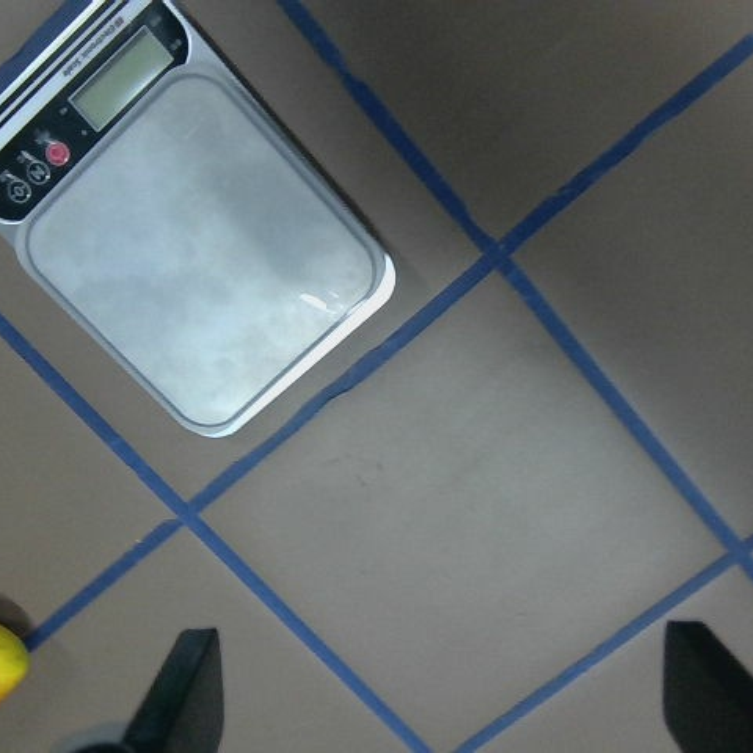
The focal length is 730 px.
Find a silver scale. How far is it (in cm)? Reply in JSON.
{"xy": [141, 181], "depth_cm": 35.9}
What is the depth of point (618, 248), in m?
0.406
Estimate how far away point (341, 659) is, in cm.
46.3
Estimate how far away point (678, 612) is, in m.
0.457
